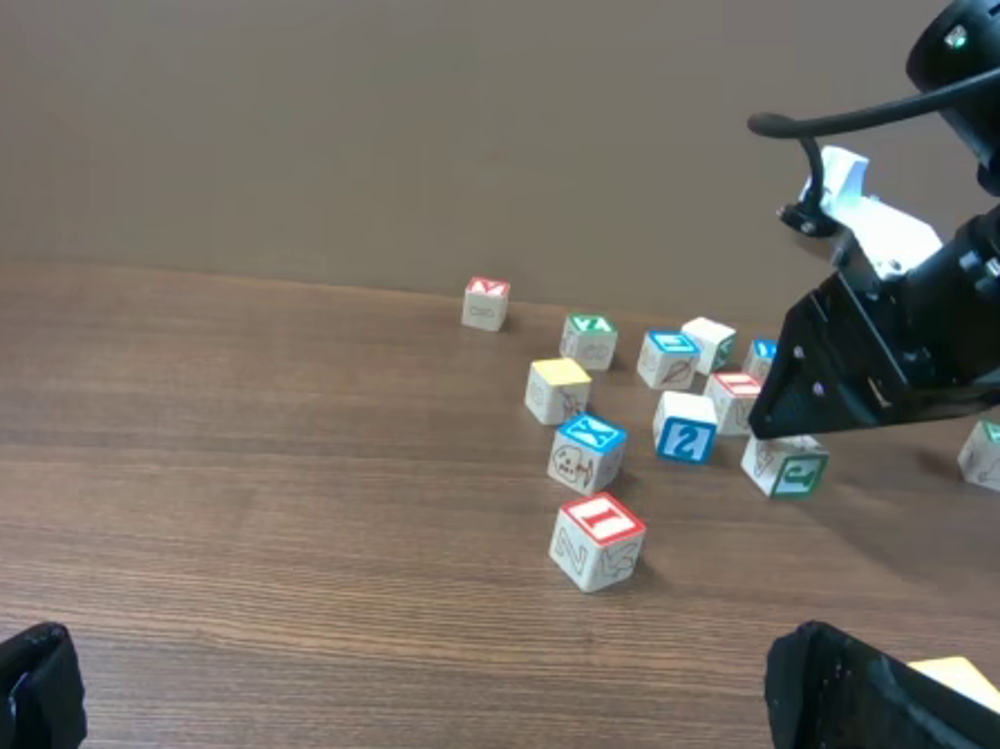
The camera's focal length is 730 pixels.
How broad is the pale cube located at (598, 537) in inches?
About 1.8 inches, judging by the image.

Give me the depth of the pale cube located at (598, 537). (in inches)
It's about 12.8 inches away.

